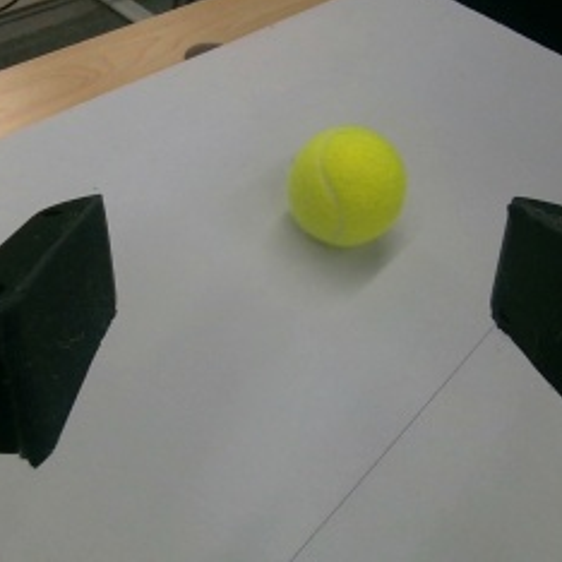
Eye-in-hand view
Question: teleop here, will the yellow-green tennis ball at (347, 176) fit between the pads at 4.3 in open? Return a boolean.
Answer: True

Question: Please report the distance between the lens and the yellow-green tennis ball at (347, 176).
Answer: 0.266 m

